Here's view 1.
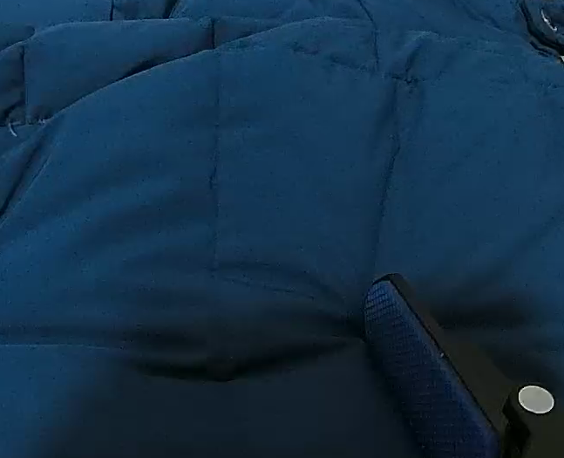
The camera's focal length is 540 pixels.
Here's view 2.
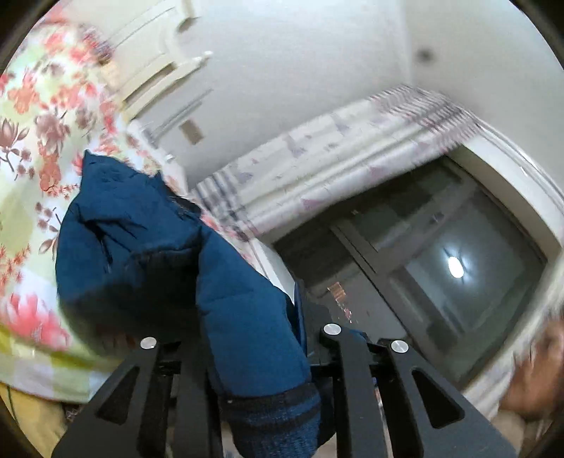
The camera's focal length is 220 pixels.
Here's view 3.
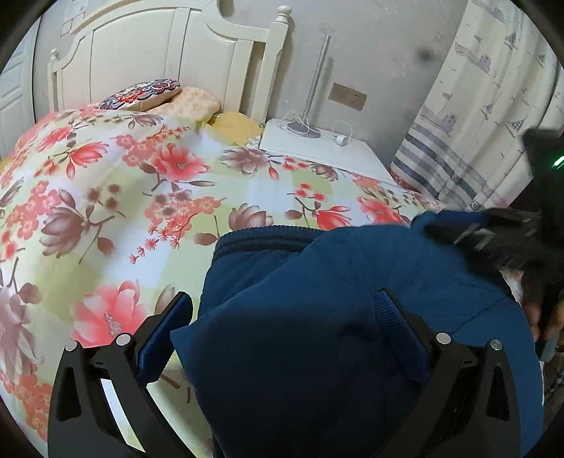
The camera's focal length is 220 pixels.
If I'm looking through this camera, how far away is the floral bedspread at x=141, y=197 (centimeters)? 19.5 cm
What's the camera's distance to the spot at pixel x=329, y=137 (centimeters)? 91.4 cm
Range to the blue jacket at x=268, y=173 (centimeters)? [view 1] 12.4 cm
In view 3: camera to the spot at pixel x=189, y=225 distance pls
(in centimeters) 20.0 cm
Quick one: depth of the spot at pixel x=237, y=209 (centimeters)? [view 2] 114.4 cm
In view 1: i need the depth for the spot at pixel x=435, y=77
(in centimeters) 15.4 cm
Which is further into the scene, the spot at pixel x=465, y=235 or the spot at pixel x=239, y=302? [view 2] the spot at pixel x=465, y=235
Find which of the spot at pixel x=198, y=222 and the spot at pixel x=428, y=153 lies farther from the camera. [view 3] the spot at pixel x=428, y=153
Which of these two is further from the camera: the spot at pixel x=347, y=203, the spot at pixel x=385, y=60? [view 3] the spot at pixel x=385, y=60
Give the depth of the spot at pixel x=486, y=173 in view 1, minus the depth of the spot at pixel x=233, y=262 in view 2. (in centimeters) 5.8 cm
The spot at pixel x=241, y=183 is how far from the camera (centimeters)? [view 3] 26.7 cm
